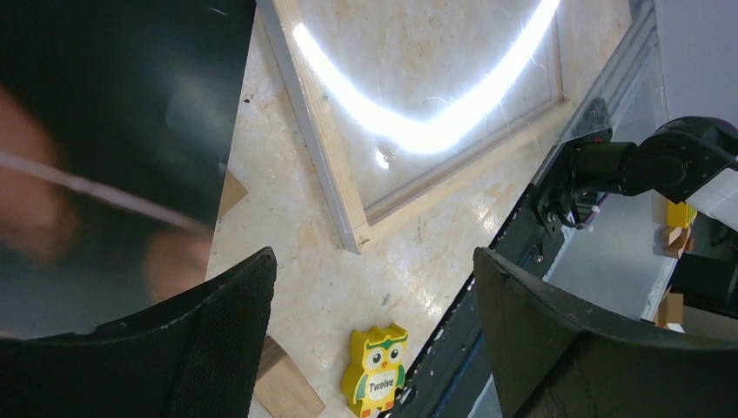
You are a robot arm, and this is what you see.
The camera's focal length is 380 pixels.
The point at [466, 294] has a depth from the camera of 39.0 cm.
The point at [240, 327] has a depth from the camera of 10.8 cm.
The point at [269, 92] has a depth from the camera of 23.5 cm.
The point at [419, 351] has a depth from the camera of 36.0 cm.
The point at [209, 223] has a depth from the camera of 22.1 cm.
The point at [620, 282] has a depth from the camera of 65.1 cm.
